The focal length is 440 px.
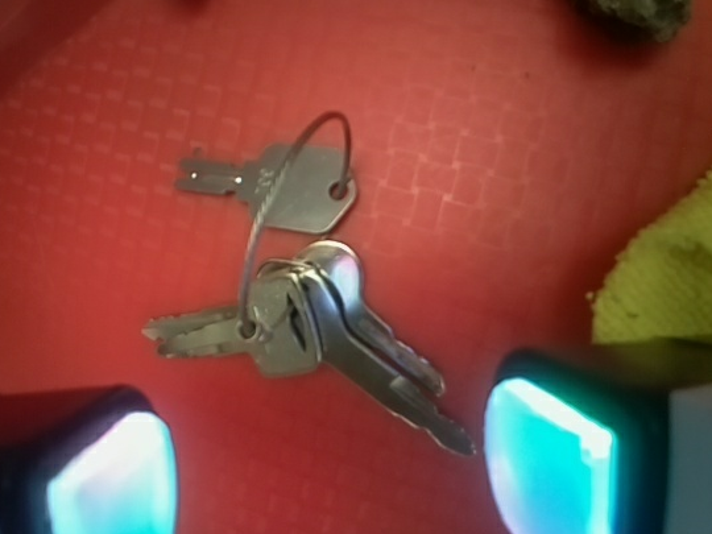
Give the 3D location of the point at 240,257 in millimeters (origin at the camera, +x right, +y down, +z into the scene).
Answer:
(-31, -2, 118)

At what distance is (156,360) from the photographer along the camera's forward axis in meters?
0.12

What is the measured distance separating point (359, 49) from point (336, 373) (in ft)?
0.28

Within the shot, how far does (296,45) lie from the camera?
0.367 feet

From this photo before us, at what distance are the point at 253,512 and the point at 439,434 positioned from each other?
5.9 cm

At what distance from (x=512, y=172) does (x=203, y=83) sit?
8.5 centimetres

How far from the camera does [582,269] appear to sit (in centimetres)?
10.6

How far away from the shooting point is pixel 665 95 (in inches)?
3.94

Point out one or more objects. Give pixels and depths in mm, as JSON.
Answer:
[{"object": "silver keys", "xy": [297, 299], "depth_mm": 108}]

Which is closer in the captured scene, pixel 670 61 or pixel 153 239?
pixel 670 61

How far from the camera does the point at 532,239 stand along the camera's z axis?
10.7cm

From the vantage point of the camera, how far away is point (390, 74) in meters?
0.11

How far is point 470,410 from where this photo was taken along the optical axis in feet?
0.36

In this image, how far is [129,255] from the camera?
123mm

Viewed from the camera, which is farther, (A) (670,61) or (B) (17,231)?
(B) (17,231)

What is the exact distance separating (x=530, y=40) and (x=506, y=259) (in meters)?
0.05

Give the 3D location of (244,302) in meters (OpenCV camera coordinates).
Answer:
(-0.030, 0.010, 0.115)
